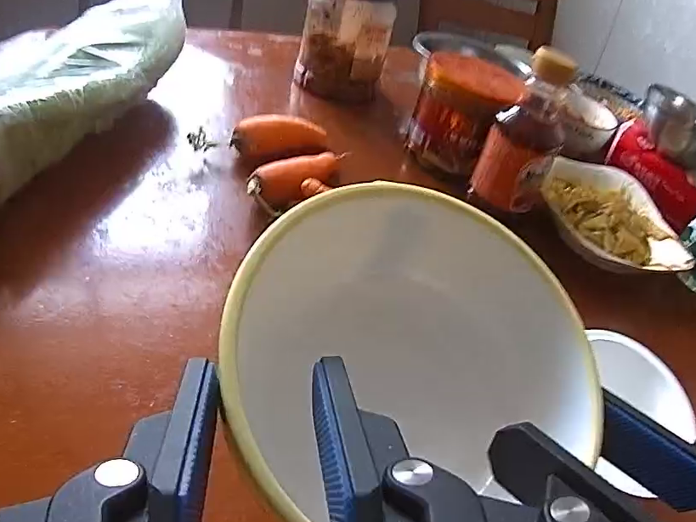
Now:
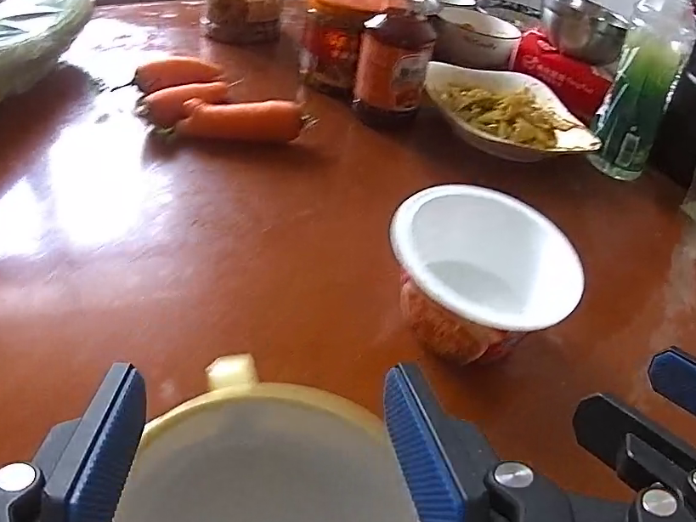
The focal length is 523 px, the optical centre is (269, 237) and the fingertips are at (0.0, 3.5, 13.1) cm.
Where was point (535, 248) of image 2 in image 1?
[654, 396]
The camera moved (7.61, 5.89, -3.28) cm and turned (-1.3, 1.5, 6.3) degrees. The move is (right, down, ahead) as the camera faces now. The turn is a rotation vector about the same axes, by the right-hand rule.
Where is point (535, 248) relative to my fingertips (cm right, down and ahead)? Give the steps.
Match in image 1: (654, 396)
Lens distortion: too large to triangulate
Depth ≈ 28.4 cm
Right of the camera ≈ 15.9 cm
Down from the camera ≈ 0.6 cm
From the fingertips = (right, down, depth) − fingertips = (15.9, 0.6, 28.4) − (0.0, 3.5, 13.1) = (15.9, -2.9, 15.3) cm
Is that point where the fingertips would close? no
